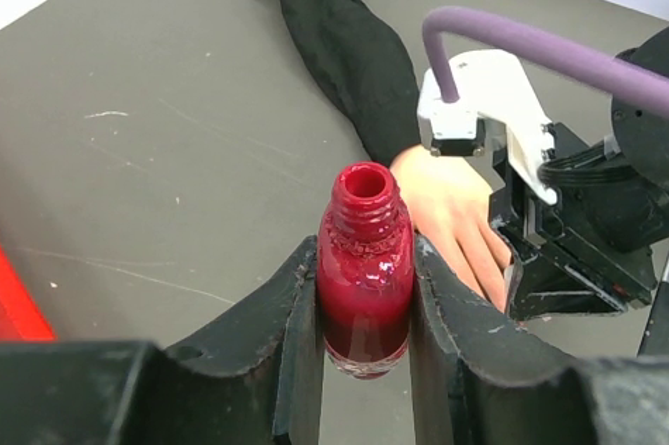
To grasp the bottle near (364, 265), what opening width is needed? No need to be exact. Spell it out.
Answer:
Two centimetres
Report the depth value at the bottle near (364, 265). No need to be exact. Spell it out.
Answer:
Ten centimetres
